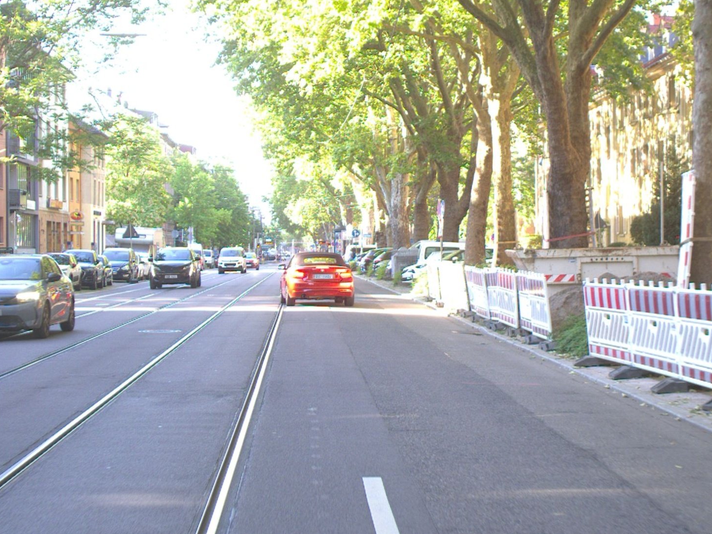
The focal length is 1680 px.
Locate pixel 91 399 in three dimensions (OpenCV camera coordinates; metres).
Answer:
(-2.65, 1.32, 16.77)

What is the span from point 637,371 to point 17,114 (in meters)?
55.5

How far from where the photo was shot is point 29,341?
27.6 m

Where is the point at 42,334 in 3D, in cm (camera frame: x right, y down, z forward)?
(-540, 117, 2883)

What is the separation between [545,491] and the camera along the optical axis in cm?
1086

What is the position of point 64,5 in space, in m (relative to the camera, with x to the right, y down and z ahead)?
(-10.35, -9.20, 59.36)

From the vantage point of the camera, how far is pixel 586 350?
24.0m

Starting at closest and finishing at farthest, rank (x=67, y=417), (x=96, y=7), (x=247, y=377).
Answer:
(x=67, y=417) < (x=247, y=377) < (x=96, y=7)

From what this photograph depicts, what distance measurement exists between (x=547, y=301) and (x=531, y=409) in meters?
10.8

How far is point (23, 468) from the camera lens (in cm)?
1165

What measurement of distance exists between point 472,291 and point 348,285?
4.77 metres

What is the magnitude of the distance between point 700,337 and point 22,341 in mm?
13410

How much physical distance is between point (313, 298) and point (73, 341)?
54.3 feet

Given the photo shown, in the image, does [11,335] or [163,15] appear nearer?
[11,335]

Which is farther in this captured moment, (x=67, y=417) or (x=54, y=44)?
(x=54, y=44)

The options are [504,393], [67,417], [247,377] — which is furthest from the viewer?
[247,377]

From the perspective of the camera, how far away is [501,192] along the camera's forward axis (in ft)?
188

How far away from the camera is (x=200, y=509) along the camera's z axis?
32.5 ft

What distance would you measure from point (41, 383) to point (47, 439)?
5528 mm

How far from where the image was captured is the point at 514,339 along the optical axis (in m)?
29.3

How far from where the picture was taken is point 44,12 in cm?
5955

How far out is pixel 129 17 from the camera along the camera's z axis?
64.3 m

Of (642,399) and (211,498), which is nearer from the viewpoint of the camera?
(211,498)
